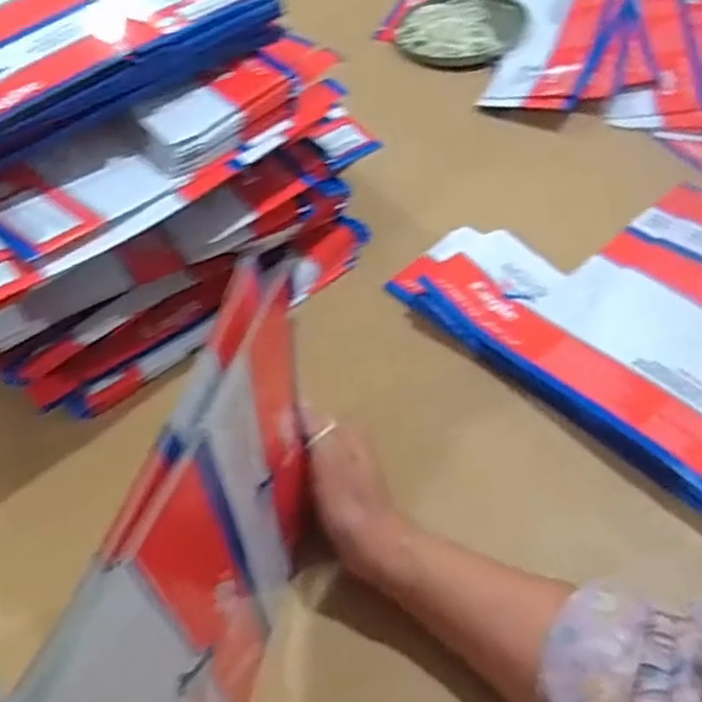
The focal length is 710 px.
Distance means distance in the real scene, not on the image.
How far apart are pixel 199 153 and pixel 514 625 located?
1.165ft

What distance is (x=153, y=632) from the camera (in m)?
0.274

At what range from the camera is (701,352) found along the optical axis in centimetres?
53.1

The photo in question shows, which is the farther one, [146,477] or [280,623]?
[280,623]

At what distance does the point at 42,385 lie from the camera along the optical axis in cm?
56.3

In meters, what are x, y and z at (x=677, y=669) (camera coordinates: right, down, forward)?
(0.154, 0.148, 0.344)

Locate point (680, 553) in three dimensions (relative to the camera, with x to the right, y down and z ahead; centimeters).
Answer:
(22.1, 13.3, 47.8)

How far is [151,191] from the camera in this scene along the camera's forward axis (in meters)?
0.479

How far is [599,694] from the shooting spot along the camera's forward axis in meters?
0.354

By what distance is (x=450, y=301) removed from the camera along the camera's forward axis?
1.878 feet

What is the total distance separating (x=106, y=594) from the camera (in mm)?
239

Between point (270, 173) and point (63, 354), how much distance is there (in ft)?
0.672

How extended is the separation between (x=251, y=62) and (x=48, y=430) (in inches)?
12.50

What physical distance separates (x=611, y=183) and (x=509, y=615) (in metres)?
0.475

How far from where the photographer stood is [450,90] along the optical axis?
809 mm

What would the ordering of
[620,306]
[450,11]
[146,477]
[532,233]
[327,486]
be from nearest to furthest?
[146,477]
[327,486]
[620,306]
[532,233]
[450,11]

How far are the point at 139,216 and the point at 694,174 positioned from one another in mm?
512

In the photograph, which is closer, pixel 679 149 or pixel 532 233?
pixel 679 149

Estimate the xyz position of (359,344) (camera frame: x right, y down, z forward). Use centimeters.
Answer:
(0.9, -0.9, 66.9)

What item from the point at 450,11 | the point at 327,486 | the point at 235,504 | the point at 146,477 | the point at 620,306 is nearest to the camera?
the point at 146,477

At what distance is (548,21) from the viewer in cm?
82.8

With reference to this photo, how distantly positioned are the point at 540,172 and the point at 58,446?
53.0 centimetres

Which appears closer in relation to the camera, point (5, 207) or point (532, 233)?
point (5, 207)
